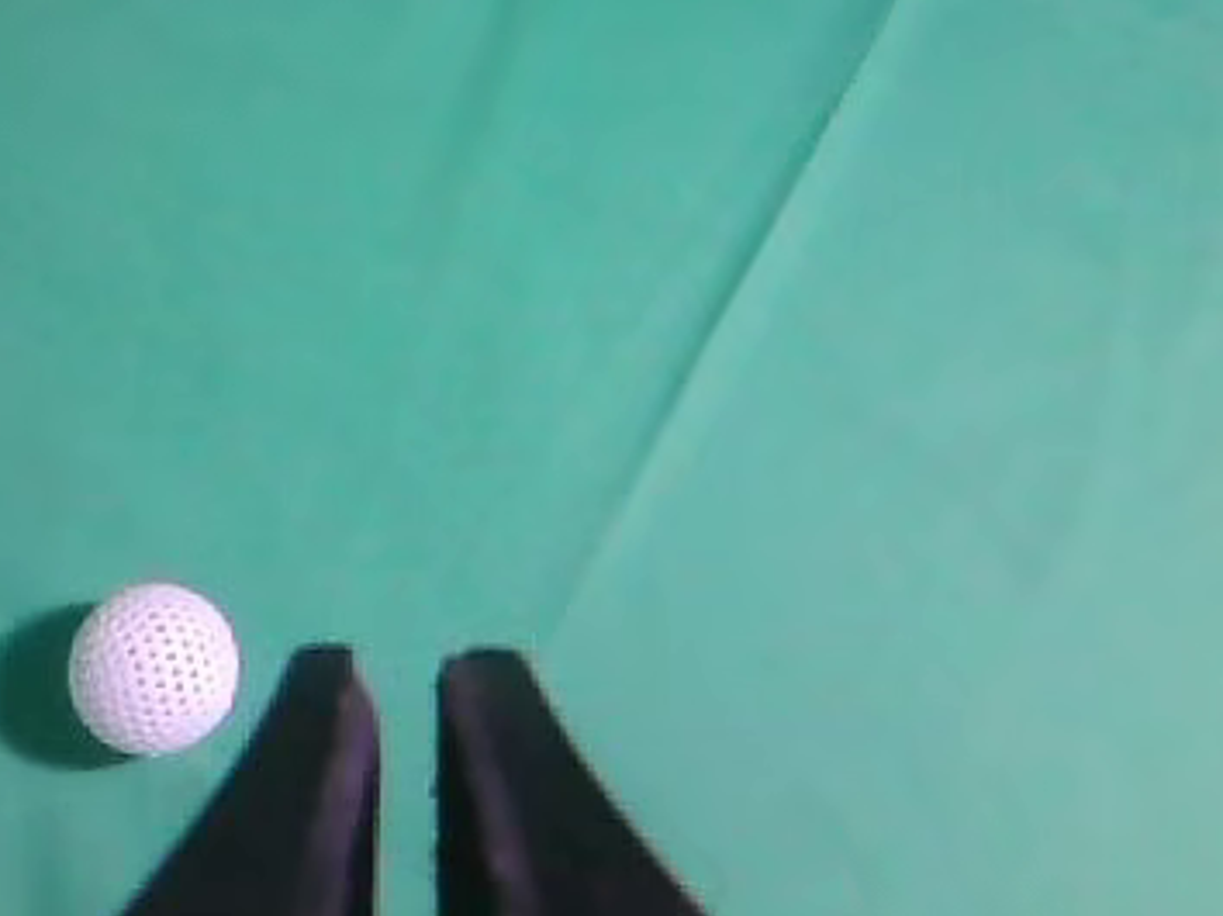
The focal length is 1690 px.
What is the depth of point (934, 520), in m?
0.454
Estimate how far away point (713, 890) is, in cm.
41.9
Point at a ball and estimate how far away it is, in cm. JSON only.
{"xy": [150, 655], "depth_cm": 39.9}
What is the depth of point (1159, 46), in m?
0.506
